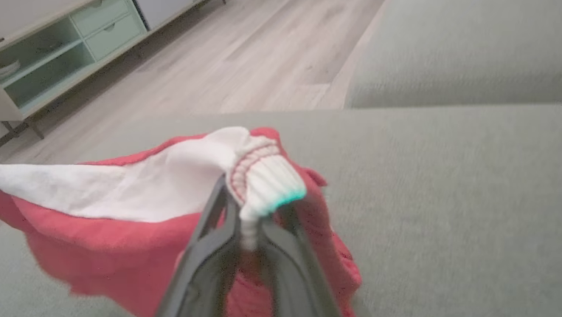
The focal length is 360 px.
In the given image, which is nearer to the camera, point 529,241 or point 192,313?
point 192,313

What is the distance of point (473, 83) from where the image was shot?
1.760 ft

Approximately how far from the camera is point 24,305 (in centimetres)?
37.1

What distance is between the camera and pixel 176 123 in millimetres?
626

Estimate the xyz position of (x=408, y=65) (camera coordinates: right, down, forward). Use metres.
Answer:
(0.200, -0.148, 0.595)

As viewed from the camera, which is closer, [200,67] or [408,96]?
[408,96]

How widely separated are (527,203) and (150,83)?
203.9 centimetres

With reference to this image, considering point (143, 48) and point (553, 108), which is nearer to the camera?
point (553, 108)

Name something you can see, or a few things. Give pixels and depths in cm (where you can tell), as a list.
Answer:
- garment (119, 227)
- TV cabinet (83, 43): 201.4 cm

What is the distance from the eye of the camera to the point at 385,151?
0.387 meters

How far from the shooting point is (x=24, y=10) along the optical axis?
6.556ft

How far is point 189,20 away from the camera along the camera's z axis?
3.020 m

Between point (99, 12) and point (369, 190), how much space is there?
227.9 cm

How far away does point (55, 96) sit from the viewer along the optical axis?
74.43 inches

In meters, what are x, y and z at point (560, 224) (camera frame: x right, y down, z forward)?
(0.196, 0.046, 0.270)

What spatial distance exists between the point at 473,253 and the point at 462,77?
35.2 centimetres

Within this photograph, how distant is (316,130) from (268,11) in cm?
221.8

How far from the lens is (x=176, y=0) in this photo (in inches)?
101.95
